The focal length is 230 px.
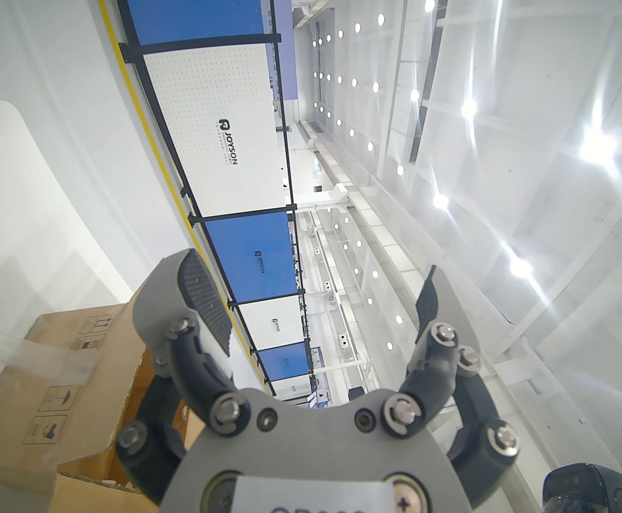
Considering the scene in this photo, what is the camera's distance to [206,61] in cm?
179.6

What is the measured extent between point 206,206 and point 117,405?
2.580m

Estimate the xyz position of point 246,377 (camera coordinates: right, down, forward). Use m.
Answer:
(-1.184, 2.093, 3.939)

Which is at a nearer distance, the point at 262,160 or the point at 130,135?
the point at 130,135

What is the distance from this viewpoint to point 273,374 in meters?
5.000

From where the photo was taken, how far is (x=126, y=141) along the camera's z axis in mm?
1622

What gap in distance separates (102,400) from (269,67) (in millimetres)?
2420

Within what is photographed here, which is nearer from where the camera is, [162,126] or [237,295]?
[162,126]

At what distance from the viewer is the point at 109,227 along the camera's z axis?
1.363 meters

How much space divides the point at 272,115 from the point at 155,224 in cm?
143.6

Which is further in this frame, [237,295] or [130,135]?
[237,295]

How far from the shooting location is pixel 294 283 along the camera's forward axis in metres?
3.584

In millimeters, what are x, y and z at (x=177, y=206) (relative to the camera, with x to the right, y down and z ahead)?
(-1413, -516, 2337)

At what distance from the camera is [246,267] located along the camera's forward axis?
10.574 ft

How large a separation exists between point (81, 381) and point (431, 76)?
4.933m

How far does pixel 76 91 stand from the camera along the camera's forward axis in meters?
1.175

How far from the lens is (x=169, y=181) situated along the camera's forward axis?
88.44 inches
